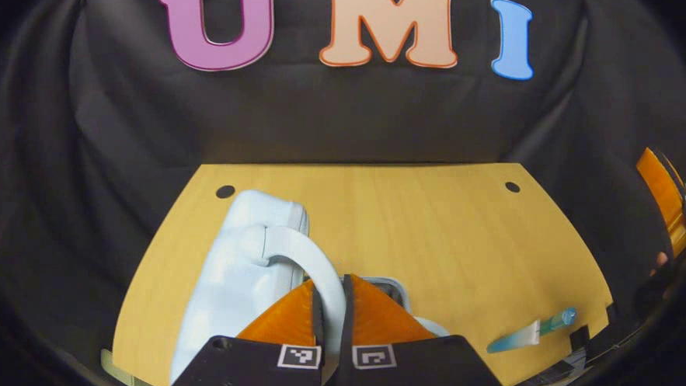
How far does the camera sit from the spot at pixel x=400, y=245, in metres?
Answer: About 0.488 metres
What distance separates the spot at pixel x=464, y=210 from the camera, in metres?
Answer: About 0.564 metres
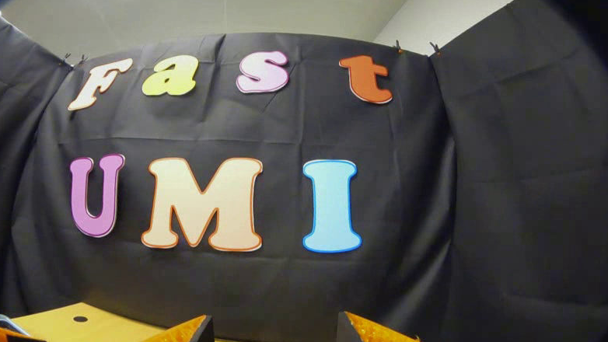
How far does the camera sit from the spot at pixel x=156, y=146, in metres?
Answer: About 0.732 metres
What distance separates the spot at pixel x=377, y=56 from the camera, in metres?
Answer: About 1.012 metres
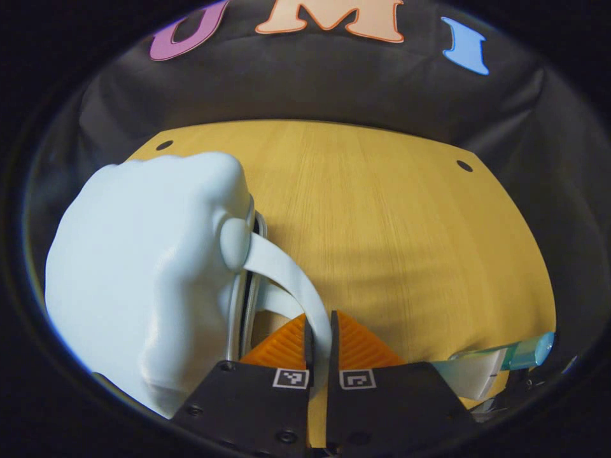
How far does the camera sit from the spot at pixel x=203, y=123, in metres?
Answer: About 0.495 metres
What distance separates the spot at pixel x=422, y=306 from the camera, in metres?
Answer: About 0.202 metres
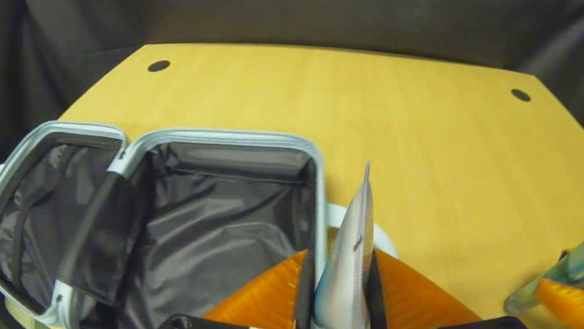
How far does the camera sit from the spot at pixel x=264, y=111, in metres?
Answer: About 0.462 metres
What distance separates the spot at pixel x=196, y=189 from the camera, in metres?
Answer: About 0.335 metres
